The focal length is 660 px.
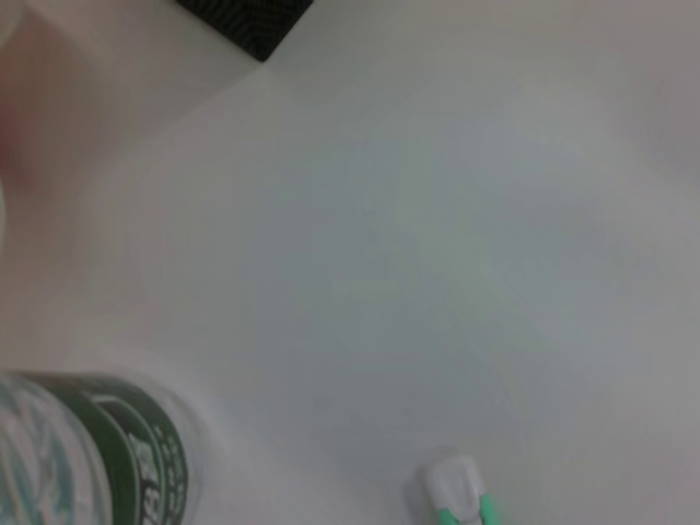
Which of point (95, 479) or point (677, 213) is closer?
point (95, 479)

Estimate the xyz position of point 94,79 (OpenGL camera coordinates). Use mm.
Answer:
(-84, 63, -227)

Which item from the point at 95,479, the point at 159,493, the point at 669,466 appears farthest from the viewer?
the point at 669,466

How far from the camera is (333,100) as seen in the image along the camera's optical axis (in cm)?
22.2

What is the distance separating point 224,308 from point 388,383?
56 mm

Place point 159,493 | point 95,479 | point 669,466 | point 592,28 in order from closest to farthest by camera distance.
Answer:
point 95,479
point 159,493
point 669,466
point 592,28

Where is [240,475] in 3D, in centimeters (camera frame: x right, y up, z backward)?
(-3.1, -6.3, -20.1)

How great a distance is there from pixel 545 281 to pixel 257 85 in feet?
0.372

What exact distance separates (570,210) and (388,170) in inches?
2.31

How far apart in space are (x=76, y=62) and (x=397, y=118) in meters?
0.111

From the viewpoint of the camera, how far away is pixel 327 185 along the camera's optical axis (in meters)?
0.216

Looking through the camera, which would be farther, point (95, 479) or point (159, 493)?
point (159, 493)

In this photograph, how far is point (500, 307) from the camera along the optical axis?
207 millimetres

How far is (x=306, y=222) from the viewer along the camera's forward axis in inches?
8.44

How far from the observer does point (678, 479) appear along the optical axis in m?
0.195

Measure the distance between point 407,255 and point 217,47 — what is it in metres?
0.096

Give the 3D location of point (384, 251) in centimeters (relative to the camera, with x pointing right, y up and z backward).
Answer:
(1.3, 0.5, -21.1)

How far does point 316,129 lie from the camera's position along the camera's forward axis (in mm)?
220

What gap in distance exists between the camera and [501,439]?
0.200 m

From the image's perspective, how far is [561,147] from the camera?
8.47 inches

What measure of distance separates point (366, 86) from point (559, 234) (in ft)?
0.258

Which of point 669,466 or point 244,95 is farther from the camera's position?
point 244,95

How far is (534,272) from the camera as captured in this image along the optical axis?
20.8 centimetres
